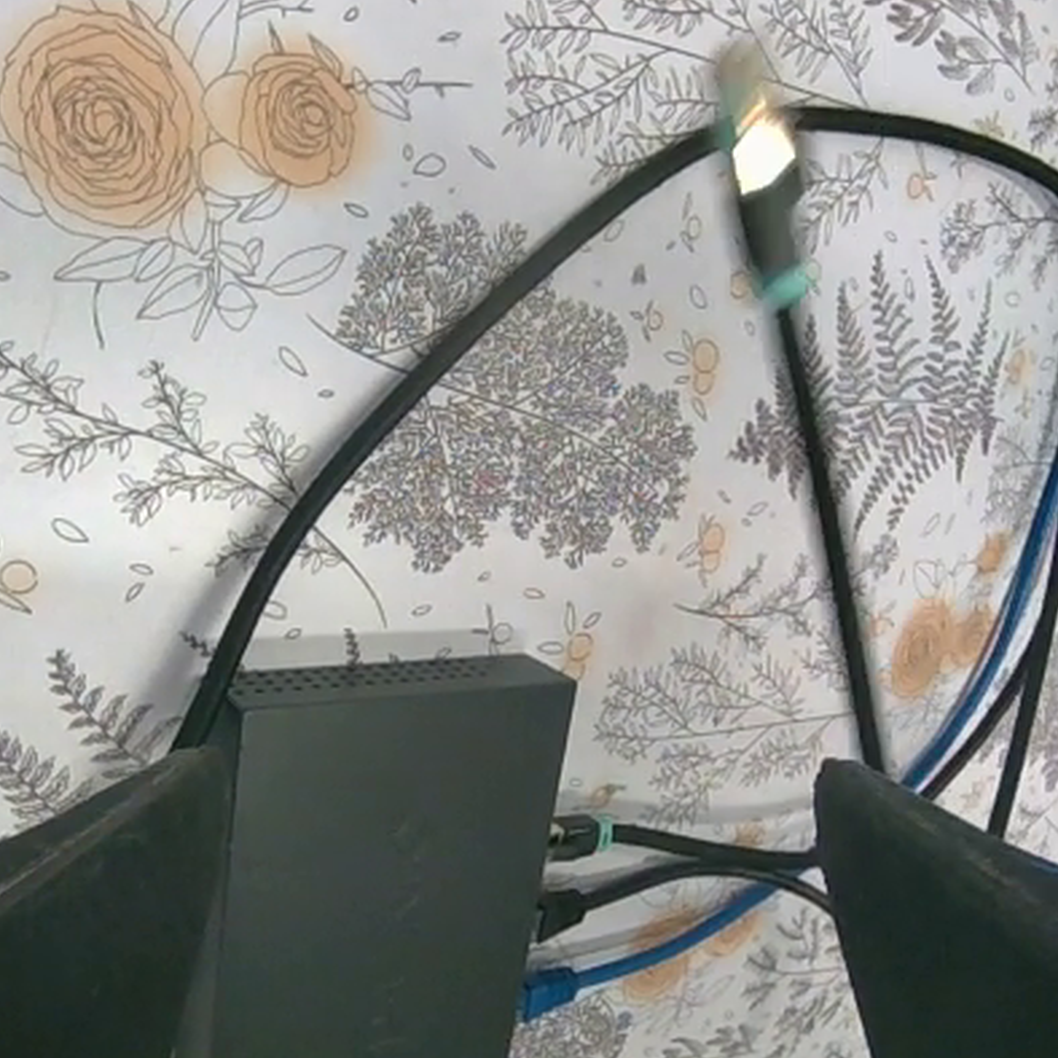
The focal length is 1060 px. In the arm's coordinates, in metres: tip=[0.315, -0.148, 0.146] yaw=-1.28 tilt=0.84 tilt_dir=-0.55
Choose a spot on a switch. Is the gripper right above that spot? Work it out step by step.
Switch: at (374, 938)
Spot straight below the gripper: (173, 580)
Offset right in the picture ≈ 0.034 m
Offset up in the picture ≈ -0.099 m
Picture right, in the arm's axes = (cos(yaw), sin(yaw)) = (cos(-1.28), sin(-1.28)) = (0.287, -0.958)
Picture up, in the arm's axes = (-sin(yaw), cos(yaw)) = (0.958, 0.287)
Move = offset right * picture right + offset up * picture up = 0.034 * (0.287, -0.958) + (-0.099) * (0.958, 0.287) = (-0.085, -0.061) m
New position = tip + move = (0.315, -0.148) + (-0.085, -0.061) = (0.230, -0.209) m
Distance to move = sqrt((-0.085)^2 + (-0.061)^2) = 0.105 m
Lined up (within 0.02 m)? 0.105 >= 0.02, so no
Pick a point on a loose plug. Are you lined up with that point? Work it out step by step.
Loose plug: at (763, 165)
Spot straight below the gripper: (173, 580)
Offset right in the picture ≈ 0.185 m
Offset up in the picture ≈ 0.096 m
Picture right, in the arm's axes = (cos(yaw), sin(yaw)) = (cos(-1.28), sin(-1.28)) = (0.287, -0.958)
Picture up, in the arm's axes = (-sin(yaw), cos(yaw)) = (0.958, 0.287)
Move = offset right * picture right + offset up * picture up = 0.185 * (0.287, -0.958) + 0.096 * (0.958, 0.287) = (0.145, -0.150) m
New position = tip + move = (0.315, -0.148) + (0.145, -0.150) = (0.460, -0.298) m
Distance to move = sqrt(0.145^2 + (-0.150)^2) = 0.209 m
Lined up (within 0.02 m)? 0.209 >= 0.02, so no
